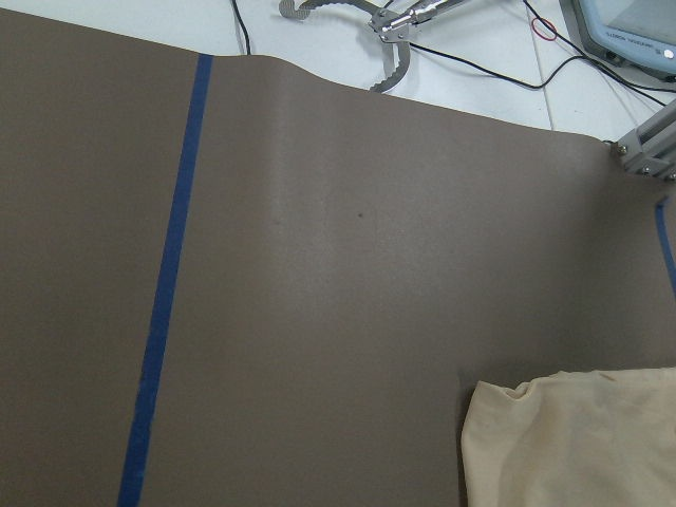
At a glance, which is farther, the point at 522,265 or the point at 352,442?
the point at 522,265

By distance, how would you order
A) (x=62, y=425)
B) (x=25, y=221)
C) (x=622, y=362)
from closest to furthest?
(x=62, y=425) → (x=25, y=221) → (x=622, y=362)

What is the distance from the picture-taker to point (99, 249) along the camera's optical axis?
11.17 inches

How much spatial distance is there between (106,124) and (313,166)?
138 mm

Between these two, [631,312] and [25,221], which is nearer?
[25,221]

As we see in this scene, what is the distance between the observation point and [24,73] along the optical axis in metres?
0.315

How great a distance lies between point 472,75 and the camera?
60.3 cm

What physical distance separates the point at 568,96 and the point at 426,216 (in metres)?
0.405

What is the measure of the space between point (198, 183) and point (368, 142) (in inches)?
5.20

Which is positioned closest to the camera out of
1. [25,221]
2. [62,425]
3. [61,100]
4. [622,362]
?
[62,425]

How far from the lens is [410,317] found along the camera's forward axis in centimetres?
32.4

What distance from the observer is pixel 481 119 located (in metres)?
0.418

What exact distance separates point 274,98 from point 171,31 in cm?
21.2

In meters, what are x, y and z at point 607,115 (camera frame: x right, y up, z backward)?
(0.354, 0.185, -0.644)

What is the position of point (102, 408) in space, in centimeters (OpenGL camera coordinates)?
(-12.1, -7.8, -25.1)

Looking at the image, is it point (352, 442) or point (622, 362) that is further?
point (622, 362)

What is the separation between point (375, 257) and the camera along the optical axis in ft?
1.098

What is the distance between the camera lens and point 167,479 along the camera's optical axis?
0.247 m

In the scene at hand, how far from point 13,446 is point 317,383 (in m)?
0.154

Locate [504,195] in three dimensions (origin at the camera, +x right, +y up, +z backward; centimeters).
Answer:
(13.2, 4.8, -39.1)

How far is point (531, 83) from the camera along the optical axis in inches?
24.72

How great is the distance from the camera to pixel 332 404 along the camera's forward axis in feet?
0.938

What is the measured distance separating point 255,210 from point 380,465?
174mm
